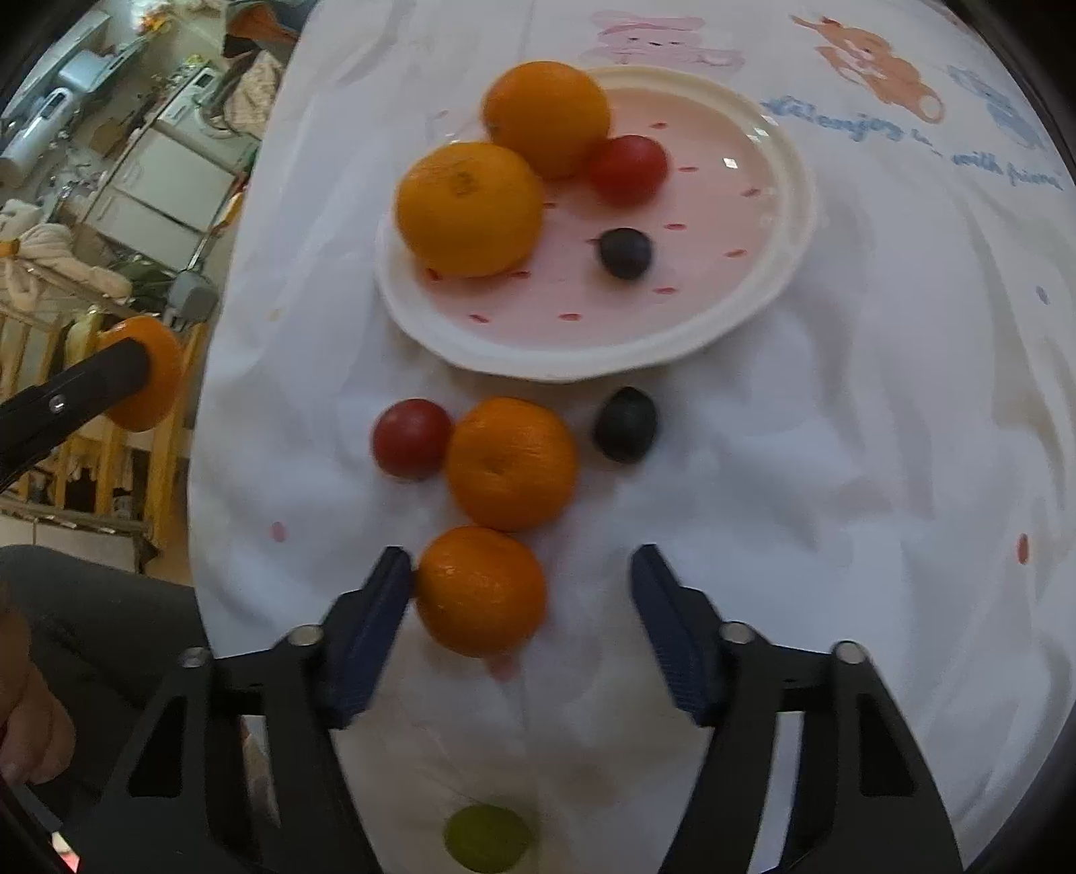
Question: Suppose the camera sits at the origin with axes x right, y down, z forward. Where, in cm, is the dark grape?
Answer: (3.1, -0.7, 12.4)

